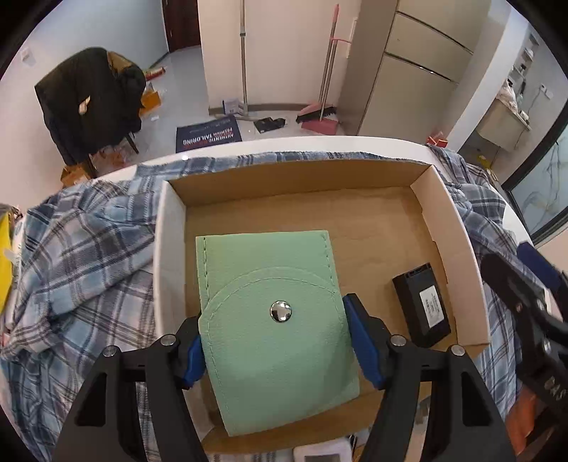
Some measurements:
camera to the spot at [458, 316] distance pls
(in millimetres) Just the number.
149
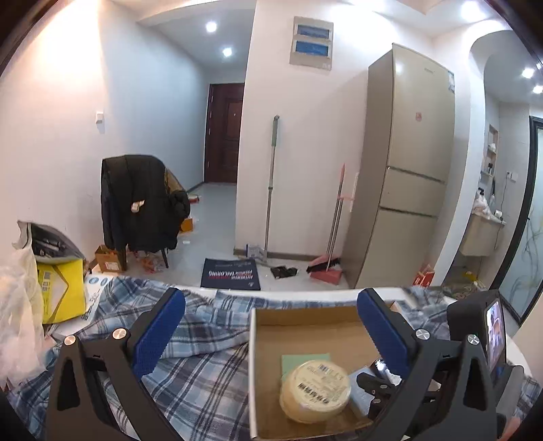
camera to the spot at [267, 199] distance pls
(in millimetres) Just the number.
1612
